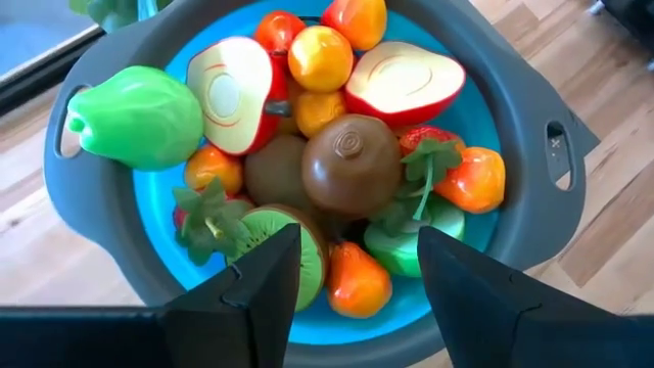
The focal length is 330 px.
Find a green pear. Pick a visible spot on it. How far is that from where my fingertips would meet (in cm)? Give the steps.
Where the fingertips would meet: pixel (359, 244), depth ≈ 11.0 cm
Green pear: pixel (143, 112), depth ≈ 13.7 cm
Ahead = object depth - fingertip depth = 13.7 - 11.0 = 2.7 cm
Right of the fingertips ≈ -8.8 cm
Down from the fingertips ≈ -5.0 cm
Distance = sqrt(ahead^2 + right^2 + down^2) = sqrt(2.7^2 + (-8.8)^2 + (-5.0)^2) = 10.5 cm
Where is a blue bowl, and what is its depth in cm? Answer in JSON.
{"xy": [97, 221], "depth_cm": 14.2}
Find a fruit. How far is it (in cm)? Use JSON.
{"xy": [352, 153], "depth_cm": 14.1}
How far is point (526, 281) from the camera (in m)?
0.068
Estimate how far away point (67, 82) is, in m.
0.149
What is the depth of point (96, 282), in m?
0.333
